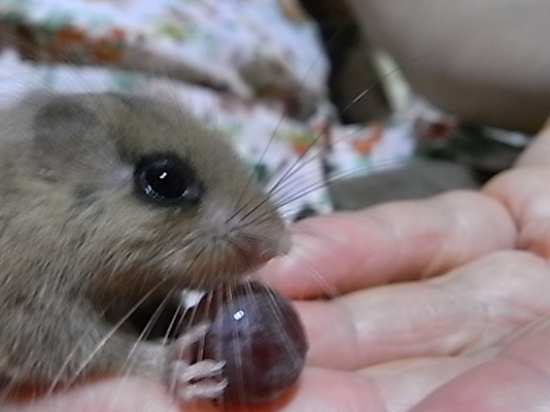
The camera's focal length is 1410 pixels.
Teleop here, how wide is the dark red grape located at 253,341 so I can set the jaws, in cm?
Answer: 1.7 centimetres.
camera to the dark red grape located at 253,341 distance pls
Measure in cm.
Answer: 19.8 centimetres.
